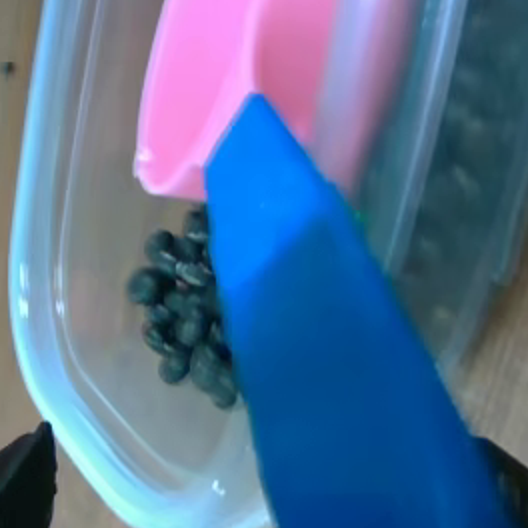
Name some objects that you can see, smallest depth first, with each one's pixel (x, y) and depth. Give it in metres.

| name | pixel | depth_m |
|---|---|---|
| black bead | [205, 369] | 0.150 |
| black bead | [191, 329] | 0.157 |
| black bead | [173, 371] | 0.158 |
| black bead | [195, 275] | 0.166 |
| black bead | [147, 287] | 0.176 |
| black bead | [159, 247] | 0.181 |

